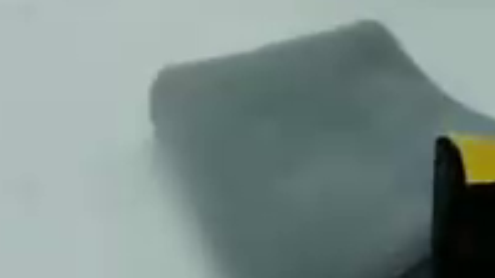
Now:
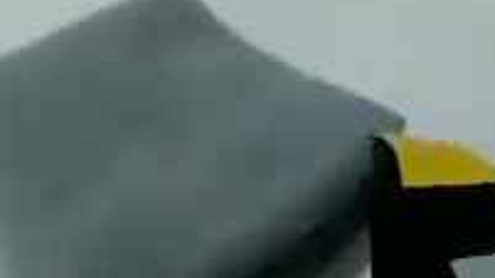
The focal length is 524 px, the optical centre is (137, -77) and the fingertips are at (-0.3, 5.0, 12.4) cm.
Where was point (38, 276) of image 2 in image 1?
[238, 242]
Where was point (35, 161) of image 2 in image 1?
[245, 149]
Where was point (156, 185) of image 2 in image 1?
[352, 180]
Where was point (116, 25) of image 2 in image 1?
[324, 49]
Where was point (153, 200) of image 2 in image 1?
[349, 192]
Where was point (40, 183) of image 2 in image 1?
[249, 167]
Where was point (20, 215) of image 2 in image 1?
[228, 191]
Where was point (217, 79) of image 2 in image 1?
[408, 107]
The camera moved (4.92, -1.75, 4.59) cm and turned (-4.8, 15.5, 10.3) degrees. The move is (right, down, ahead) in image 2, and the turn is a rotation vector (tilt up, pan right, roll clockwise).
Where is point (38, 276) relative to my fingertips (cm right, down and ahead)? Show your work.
In image 1: (238, 242)
Lens distortion: too large to triangulate
Estimated depth ≈ 15.7 cm
Right of the camera ≈ -3.7 cm
Down from the camera ≈ 13.0 cm
Offset = (right, down, depth) − fingertips = (-3.7, 13.0, 15.7) − (-0.3, 5.0, 12.4) = (-3.4, 8.0, 3.3) cm
Would the fingertips close on that exact spot? no
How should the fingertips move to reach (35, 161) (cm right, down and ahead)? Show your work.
In image 1: (245, 149)
Lens distortion: too large to triangulate
Estimated depth ≈ 20.3 cm
Right of the camera ≈ -4.3 cm
Down from the camera ≈ 10.1 cm
Offset = (right, down, depth) − fingertips = (-4.3, 10.1, 20.3) − (-0.3, 5.0, 12.4) = (-4.0, 5.1, 7.9) cm
Would the fingertips close on that exact spot? no
